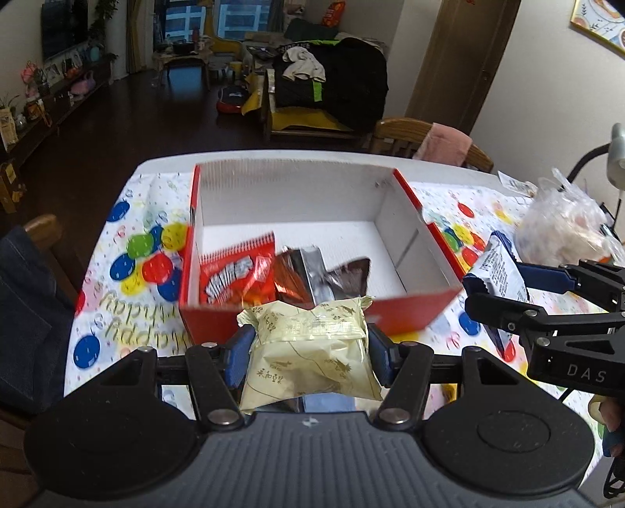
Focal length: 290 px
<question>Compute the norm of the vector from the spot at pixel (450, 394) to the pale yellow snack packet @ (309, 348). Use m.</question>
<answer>About 0.271 m</answer>
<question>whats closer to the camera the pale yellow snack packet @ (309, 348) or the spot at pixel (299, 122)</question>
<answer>The pale yellow snack packet @ (309, 348)</answer>
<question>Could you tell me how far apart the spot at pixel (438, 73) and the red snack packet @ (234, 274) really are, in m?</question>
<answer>About 2.492 m</answer>
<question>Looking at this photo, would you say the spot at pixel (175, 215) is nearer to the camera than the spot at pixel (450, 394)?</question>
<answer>Nope</answer>
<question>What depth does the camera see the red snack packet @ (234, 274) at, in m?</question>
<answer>About 0.281 m</answer>
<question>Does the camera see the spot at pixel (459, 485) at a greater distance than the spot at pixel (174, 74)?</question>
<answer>Nope</answer>
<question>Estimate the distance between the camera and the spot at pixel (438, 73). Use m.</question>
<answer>About 1.869 m</answer>
